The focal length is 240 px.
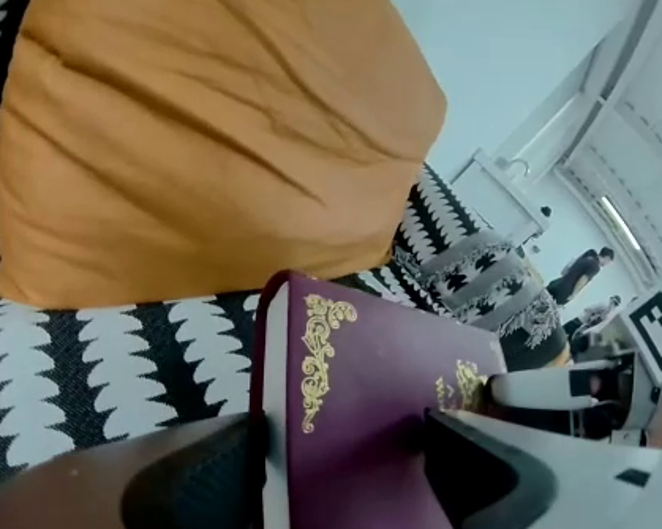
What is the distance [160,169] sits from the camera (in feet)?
0.41

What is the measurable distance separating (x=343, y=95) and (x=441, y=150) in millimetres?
859

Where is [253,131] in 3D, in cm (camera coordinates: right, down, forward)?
(-5.3, -9.1, 15.3)

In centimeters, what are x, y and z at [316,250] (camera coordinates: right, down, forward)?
(-1.5, -1.5, 25.0)

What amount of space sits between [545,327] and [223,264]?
0.51 m

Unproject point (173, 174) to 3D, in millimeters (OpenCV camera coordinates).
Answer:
(-95, -57, 130)

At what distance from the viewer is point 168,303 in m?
0.17

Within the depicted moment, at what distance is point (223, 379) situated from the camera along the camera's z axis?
148 millimetres

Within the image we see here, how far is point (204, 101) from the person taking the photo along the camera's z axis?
12.2 centimetres

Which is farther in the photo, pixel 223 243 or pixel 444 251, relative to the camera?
pixel 444 251

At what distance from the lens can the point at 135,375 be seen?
0.12 meters

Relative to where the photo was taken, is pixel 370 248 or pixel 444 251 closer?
pixel 370 248

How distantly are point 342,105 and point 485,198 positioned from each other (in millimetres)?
1175

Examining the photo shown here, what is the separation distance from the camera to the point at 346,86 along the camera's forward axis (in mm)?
187

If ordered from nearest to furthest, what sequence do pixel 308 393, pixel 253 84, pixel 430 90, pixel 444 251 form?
pixel 308 393 < pixel 253 84 < pixel 430 90 < pixel 444 251

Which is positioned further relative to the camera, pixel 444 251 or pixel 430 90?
pixel 444 251

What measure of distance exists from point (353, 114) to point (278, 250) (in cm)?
14.4

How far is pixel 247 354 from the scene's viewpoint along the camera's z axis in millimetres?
172

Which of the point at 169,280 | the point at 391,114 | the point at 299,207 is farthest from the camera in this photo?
the point at 391,114

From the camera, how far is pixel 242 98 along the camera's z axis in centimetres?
13.6

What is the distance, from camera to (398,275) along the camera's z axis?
0.43m

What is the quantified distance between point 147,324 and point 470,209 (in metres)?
0.52

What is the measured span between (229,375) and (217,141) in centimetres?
15.7
